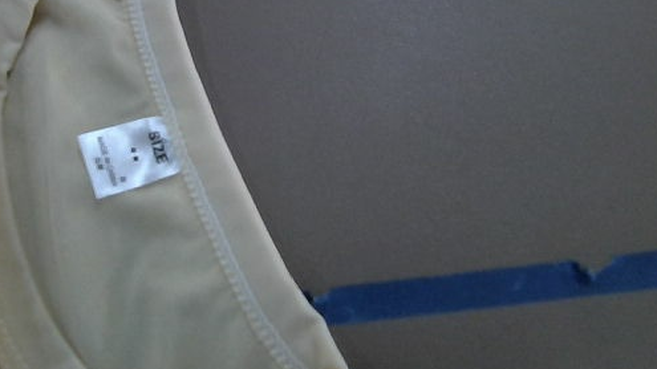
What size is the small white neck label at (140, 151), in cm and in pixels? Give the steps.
Real size ≈ 2.6 cm
Edges: (87, 167), (171, 142)
Apparent size = √((171 − 87)² + (167 − 142)²) = 88 px
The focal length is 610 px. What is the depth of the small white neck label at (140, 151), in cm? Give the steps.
Distance = focal length × real size ÷ apparent size = 610 × 2.6 ÷ 88 = 18.0 cm
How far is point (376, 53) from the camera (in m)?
0.201
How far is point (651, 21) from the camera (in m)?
0.201
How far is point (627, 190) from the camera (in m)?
0.180
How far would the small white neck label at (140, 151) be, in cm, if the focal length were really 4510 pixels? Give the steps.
Distance = focal length × real size ÷ apparent size = 4510 × 2.6 ÷ 88 = 133.2 cm
